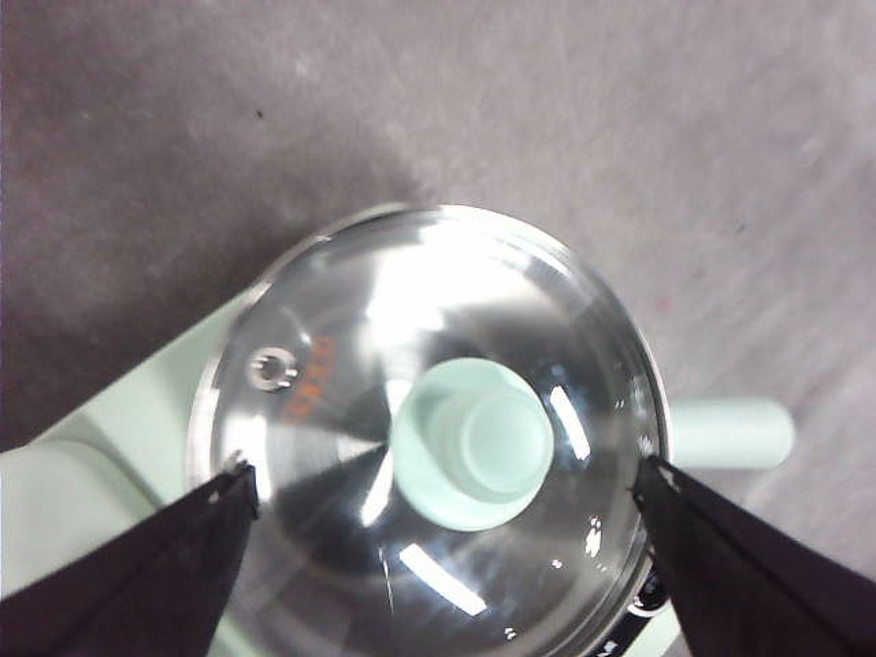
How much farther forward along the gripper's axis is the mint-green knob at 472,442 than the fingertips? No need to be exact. ~0.03 meters
